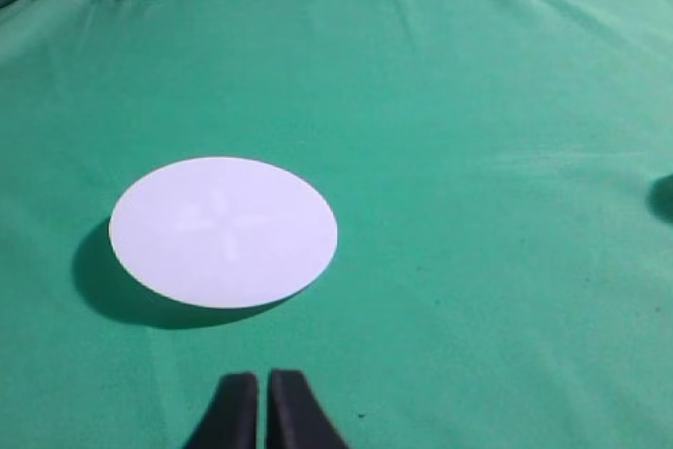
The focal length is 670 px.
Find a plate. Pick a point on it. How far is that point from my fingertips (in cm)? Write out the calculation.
Where the fingertips would meet: pixel (265, 422), depth ≈ 12.0 cm
Plate: pixel (222, 233), depth ≈ 34.6 cm
Ahead = object depth − fingertip depth = 34.6 − 12.0 = 22.6 cm
Right of the fingertips ≈ -1.8 cm
Down from the fingertips ≈ -3.9 cm
Distance = √(ahead² + right² + down²) = √(22.6² + (-1.8)² + (-3.9)²) = 23.0 cm
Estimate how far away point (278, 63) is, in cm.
50.8
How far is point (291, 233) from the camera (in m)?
0.345
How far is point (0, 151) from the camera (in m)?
0.437
